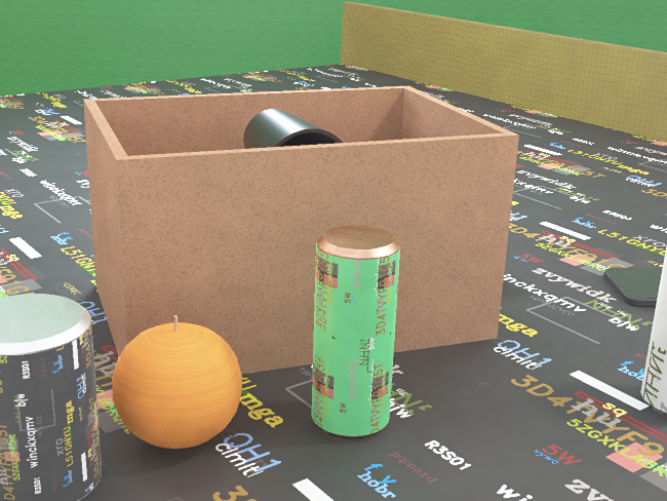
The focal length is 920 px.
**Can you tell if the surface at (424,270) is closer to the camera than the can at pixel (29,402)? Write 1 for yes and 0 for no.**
0

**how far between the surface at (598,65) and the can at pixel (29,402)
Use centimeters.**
122.8 centimeters.

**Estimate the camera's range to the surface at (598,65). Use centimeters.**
149.8 centimeters.

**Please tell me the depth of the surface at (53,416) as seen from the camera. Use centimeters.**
50.0 centimeters.

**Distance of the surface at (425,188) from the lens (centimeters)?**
68.8 centimeters.

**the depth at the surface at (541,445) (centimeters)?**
61.1 centimeters.

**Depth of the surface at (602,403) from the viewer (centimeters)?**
66.5 centimeters.

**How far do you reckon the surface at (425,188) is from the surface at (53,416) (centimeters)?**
32.0 centimeters.

